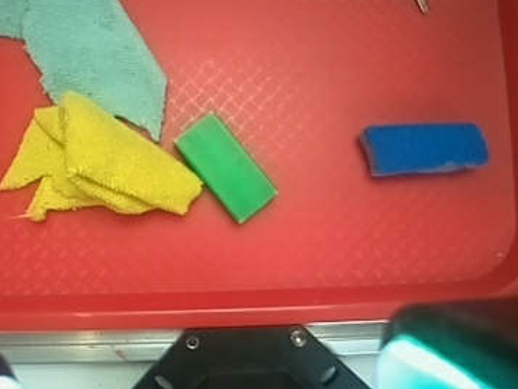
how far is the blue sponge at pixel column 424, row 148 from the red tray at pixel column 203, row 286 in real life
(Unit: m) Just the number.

0.152

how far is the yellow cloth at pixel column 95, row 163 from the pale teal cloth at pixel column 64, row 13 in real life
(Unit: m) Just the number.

0.103

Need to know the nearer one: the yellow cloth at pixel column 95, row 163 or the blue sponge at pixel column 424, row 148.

yellow cloth

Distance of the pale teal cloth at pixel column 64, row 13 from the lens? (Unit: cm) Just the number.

27.7

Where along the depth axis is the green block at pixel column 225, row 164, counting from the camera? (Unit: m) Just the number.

0.267

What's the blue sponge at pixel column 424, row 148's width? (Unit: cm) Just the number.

2.9

